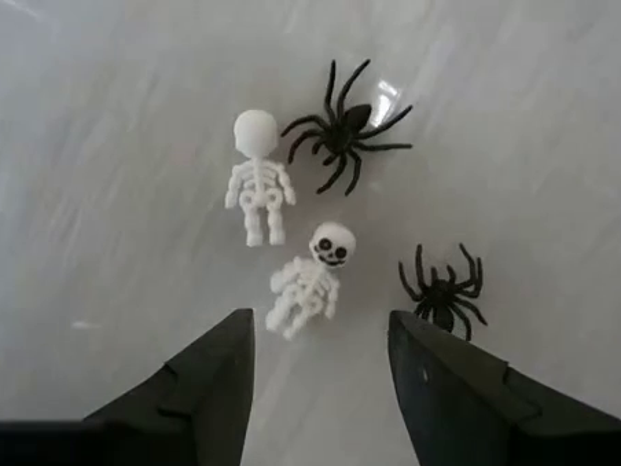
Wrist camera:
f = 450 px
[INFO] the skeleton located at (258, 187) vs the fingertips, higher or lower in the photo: higher
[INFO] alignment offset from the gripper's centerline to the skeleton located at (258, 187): 16 mm left; 32 mm up
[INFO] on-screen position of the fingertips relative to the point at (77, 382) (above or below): above
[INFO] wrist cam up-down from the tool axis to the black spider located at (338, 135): 44 mm up
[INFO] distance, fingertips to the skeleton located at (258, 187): 40 mm
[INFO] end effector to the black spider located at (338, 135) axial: 26 mm
